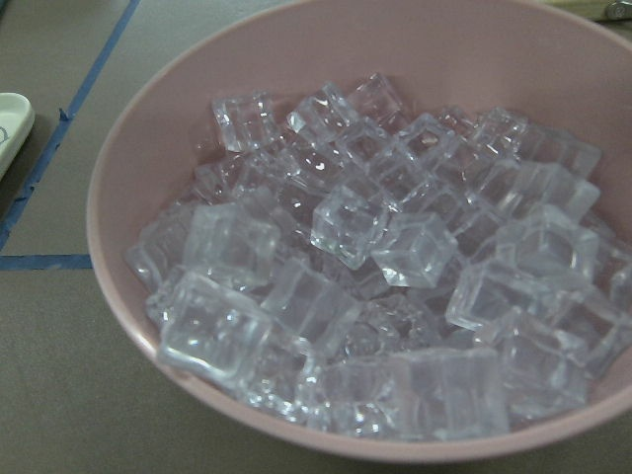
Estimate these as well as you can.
[request] how far the surface at column 439, row 383 from the surface at column 217, row 331
(Unit: inches)
[reply] approx. 2.6 inches
[request] distance camera the surface at column 217, row 331
(Unit: inches)
[reply] approx. 5.3 inches
[request] What is the depth value of the surface at column 450, row 106 (inches)?
[reply] approx. 9.0 inches
[request] the depth at the surface at column 439, row 383 (inches)?
[reply] approx. 5.2 inches
[request] Which is the more faraway one, the surface at column 207, row 140 or the surface at column 73, row 74?
[reply] the surface at column 73, row 74
[request] If I'm looking through this camera, how far away is the surface at column 515, row 59 (inches)?
[reply] approx. 8.0 inches
